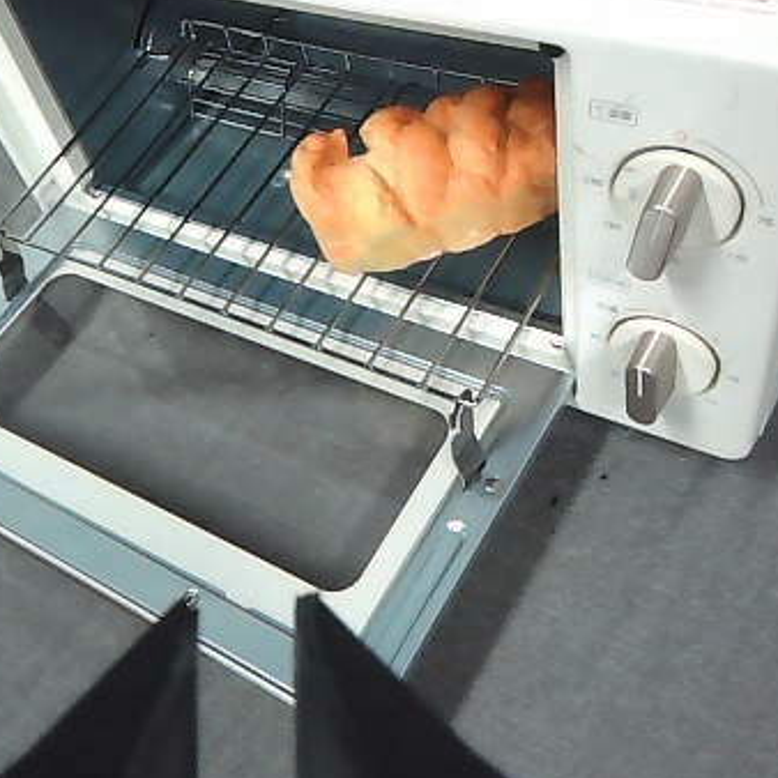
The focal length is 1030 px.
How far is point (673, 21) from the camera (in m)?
0.266
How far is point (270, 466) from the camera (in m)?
0.467
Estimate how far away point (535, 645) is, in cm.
38.8
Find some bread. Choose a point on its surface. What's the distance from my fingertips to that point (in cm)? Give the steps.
Where the fingertips would meet: pixel (249, 632), depth ≈ 12.3 cm
Bread: pixel (431, 178), depth ≈ 38.3 cm
Forward = object depth − fingertip depth = 38.3 − 12.3 = 26.0 cm
Right of the fingertips ≈ 6.9 cm
Down from the fingertips ≈ -10.5 cm
Total distance = √(forward² + right² + down²) = √(26.0² + 6.9² + (-10.5)²) = 28.9 cm
